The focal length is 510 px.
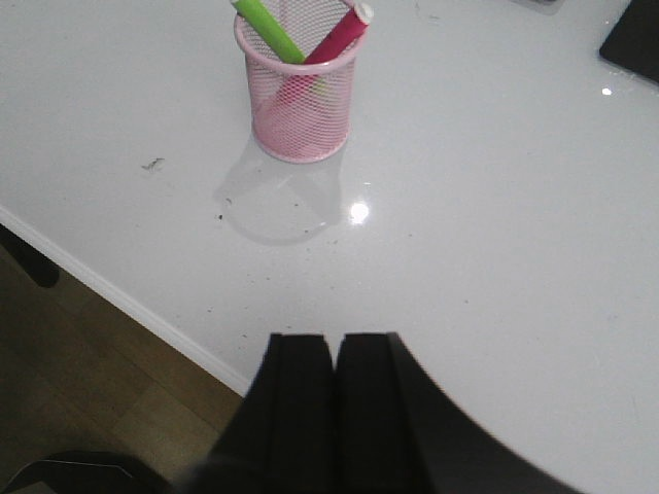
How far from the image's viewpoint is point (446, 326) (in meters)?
0.344

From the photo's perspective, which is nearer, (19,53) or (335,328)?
(335,328)

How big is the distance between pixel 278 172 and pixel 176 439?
76.6 centimetres

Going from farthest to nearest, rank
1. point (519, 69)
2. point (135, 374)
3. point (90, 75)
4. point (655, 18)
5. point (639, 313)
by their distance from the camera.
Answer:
1. point (135, 374)
2. point (655, 18)
3. point (519, 69)
4. point (90, 75)
5. point (639, 313)

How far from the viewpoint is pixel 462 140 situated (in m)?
0.427

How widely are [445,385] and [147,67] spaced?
36.2 centimetres

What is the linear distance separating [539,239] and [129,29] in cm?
40.5

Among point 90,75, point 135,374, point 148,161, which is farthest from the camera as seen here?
point 135,374

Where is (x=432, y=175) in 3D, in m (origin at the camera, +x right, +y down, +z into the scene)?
(0.086, -0.048, 0.407)

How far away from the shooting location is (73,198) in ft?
1.249

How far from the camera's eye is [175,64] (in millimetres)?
456

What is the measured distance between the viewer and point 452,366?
0.330 metres

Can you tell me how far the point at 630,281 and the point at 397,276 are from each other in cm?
16.8

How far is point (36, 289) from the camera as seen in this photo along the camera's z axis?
1114 mm

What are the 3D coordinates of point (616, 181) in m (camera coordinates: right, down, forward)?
(0.234, -0.043, 0.413)

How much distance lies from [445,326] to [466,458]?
27.8cm

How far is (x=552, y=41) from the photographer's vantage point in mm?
496

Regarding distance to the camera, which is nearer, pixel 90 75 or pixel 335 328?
pixel 335 328

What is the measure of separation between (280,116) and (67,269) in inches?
7.19

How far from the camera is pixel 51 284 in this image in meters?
1.117

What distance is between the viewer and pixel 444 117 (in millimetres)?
439

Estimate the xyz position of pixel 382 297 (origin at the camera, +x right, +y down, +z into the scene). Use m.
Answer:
(0.039, 0.044, 0.352)

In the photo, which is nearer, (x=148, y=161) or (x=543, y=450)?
(x=543, y=450)
